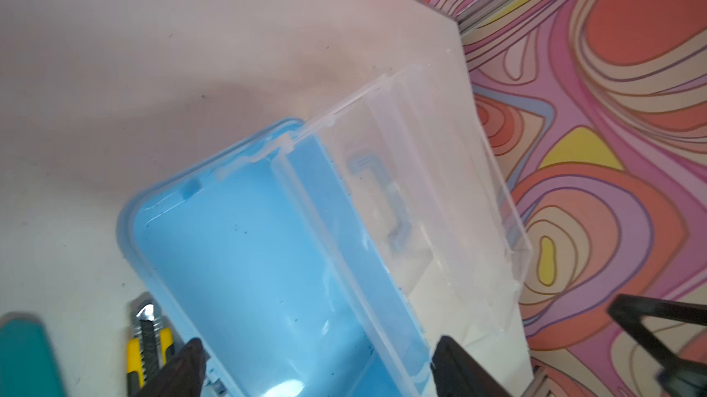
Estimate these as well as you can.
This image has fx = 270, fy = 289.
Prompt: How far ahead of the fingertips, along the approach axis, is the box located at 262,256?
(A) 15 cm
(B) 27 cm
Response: (A)

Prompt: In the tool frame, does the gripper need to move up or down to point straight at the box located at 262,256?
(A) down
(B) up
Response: (A)

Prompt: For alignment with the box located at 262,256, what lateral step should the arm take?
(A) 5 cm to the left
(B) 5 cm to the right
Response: (A)

